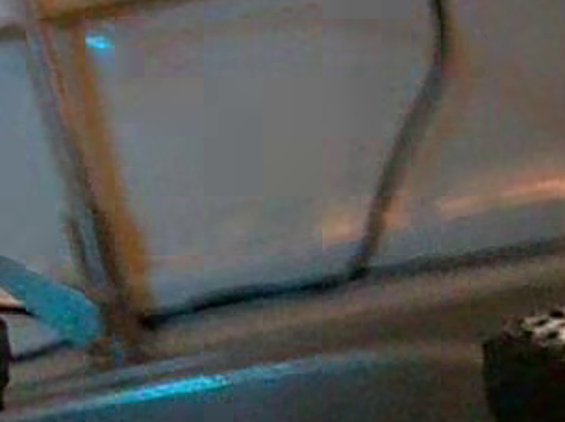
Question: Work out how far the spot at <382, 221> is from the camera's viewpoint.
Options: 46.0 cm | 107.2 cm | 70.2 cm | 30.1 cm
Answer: 46.0 cm

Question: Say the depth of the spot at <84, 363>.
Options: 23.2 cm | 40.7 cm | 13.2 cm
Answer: 40.7 cm

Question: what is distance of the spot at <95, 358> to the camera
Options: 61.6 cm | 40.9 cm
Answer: 40.9 cm

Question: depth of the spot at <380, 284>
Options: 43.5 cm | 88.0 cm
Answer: 43.5 cm

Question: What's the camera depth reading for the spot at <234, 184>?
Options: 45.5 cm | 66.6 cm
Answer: 45.5 cm

